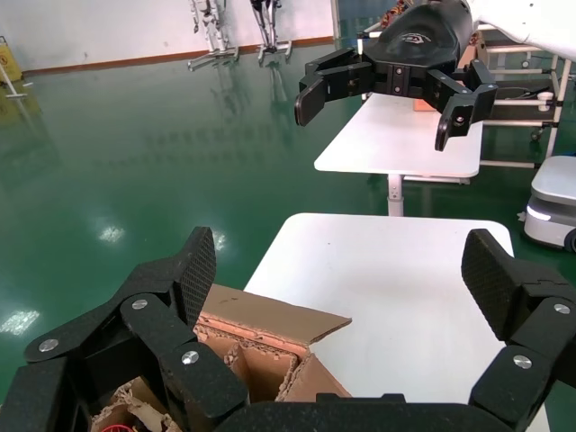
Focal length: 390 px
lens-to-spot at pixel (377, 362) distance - 670 millimeters.
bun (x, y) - Not found.
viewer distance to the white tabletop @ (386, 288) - 817 millimeters.
